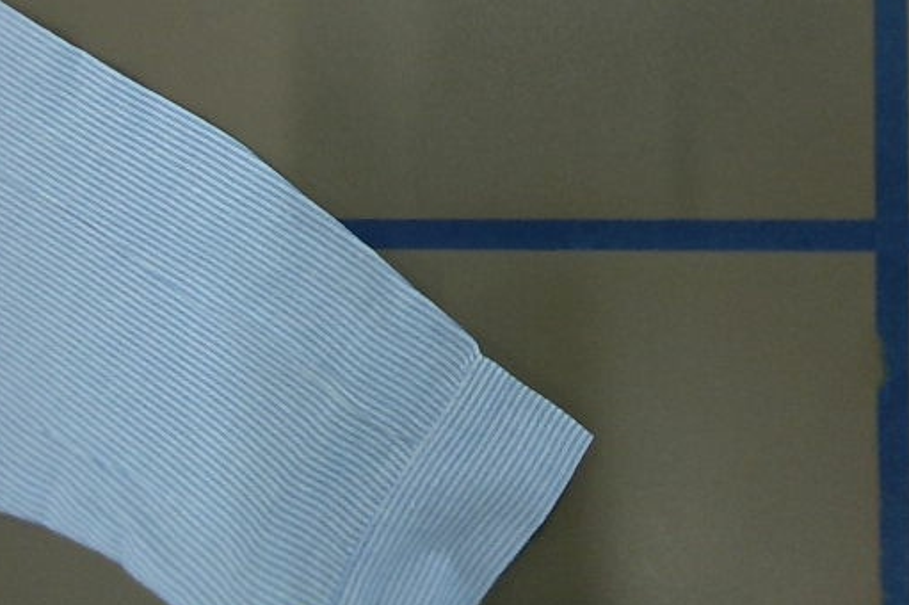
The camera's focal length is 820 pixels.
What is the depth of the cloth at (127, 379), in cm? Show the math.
Actual size: about 14.7 cm
Edge pixels: (42, 524), (258, 160)
Size in the image = sqrt((258 - 42)^2 + (524 - 160)^2) = 423 px
Depth = focal length * actual size / size in the image = 820 * 14.7 / 423 = 28.5 cm
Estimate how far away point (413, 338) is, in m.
0.266
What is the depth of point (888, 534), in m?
0.249
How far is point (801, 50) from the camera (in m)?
0.255
